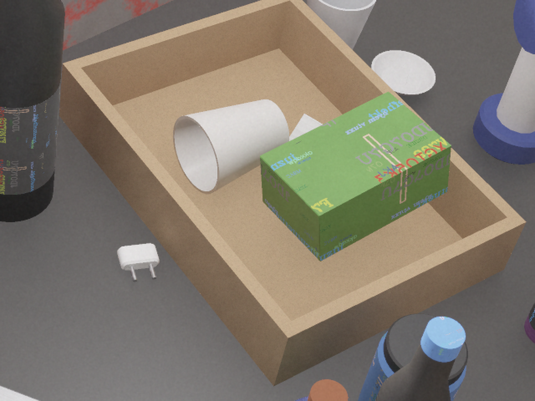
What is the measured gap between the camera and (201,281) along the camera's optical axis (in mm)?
1234

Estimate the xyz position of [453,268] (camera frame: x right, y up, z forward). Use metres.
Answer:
(0.181, -0.066, 1.249)

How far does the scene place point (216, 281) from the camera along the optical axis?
1207 millimetres

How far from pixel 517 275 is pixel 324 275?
0.681 ft

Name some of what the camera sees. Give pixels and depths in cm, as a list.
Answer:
- plug (138, 258): 124.3 cm
- cup (228, 141): 128.3 cm

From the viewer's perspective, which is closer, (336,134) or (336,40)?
(336,134)

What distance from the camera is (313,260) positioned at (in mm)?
1294

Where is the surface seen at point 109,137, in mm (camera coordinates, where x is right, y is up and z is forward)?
(-160, 64, 1293)

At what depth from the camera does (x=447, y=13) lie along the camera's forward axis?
161.8cm

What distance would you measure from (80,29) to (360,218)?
30.15 inches

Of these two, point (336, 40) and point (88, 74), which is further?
point (336, 40)

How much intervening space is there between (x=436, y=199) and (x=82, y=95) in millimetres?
388

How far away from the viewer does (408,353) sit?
1.099m

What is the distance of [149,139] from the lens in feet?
4.501

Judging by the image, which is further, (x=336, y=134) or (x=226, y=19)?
(x=226, y=19)

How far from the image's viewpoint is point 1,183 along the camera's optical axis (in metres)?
1.224

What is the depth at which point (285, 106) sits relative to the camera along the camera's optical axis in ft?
4.738

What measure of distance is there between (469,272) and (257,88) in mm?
340
